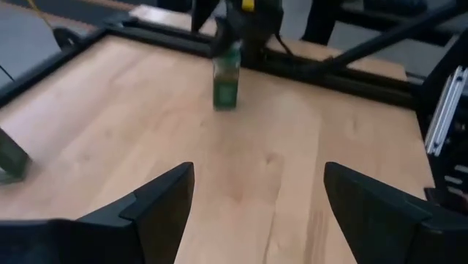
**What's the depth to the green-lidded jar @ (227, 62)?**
~370 millimeters

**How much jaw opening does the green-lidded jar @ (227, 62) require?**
~40 millimeters

